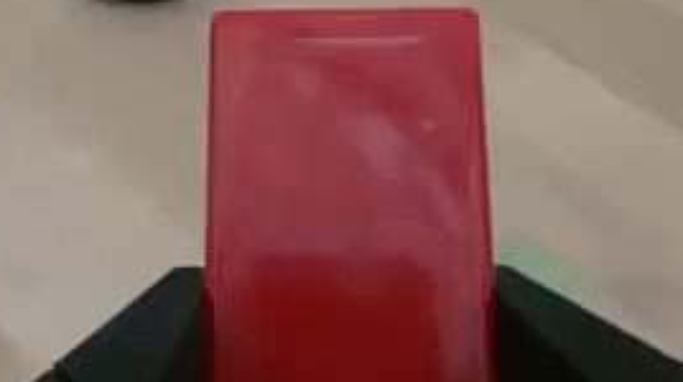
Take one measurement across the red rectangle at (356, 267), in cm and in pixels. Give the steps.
Physical size ≈ 3.3 cm
Edges: (207, 267), (493, 267)
Size in the image = 493 − 207 = 286 px
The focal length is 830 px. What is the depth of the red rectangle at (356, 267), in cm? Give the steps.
Distance from the camera = focal length × physical size ÷ size in the image = 830 × 3.3 ÷ 286 = 9.6 cm
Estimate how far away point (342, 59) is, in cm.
10.2
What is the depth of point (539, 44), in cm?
20.4
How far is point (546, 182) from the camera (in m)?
0.190
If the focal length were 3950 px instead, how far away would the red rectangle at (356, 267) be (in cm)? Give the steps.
Distance from the camera = focal length × physical size ÷ size in the image = 3950 × 3.3 ÷ 286 = 45.6 cm
